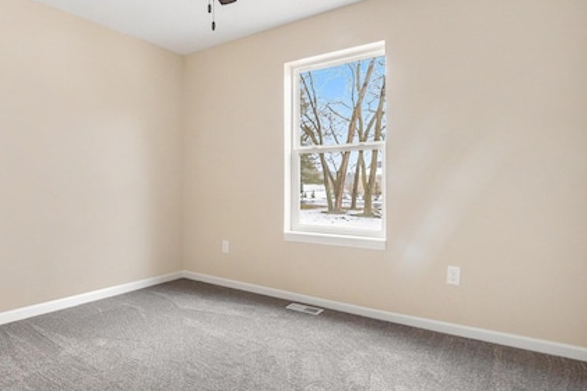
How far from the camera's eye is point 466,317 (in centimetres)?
282

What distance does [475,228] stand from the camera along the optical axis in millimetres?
2761

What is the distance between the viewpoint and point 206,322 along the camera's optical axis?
2.91 meters

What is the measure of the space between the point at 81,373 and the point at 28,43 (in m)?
2.44

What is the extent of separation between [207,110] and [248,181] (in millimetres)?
909

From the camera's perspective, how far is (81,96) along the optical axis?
3200 mm

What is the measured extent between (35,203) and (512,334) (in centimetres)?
348

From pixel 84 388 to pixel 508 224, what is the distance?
2.62 m

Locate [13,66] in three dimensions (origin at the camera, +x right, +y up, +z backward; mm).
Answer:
(-2104, 971, -2723)

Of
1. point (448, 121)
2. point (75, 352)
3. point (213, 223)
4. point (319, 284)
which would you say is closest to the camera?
point (75, 352)

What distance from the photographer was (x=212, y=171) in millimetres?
4027

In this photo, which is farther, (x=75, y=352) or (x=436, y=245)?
(x=436, y=245)

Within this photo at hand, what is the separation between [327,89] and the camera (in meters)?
3.54

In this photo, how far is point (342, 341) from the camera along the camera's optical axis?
2.66 m

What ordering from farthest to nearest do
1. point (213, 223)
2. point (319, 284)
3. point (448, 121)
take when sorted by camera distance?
point (213, 223) → point (319, 284) → point (448, 121)

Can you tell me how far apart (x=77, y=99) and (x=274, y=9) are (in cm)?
182

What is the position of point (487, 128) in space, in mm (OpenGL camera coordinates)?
(1221, 432, -2701)

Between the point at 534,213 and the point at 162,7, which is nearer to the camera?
the point at 534,213

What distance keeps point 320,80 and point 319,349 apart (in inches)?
88.5

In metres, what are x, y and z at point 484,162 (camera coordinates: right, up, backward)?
(1.21, 0.22, -2.71)

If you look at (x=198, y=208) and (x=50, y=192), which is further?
(x=198, y=208)

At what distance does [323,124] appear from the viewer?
11.6ft

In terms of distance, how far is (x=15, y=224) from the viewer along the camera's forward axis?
2.77 metres
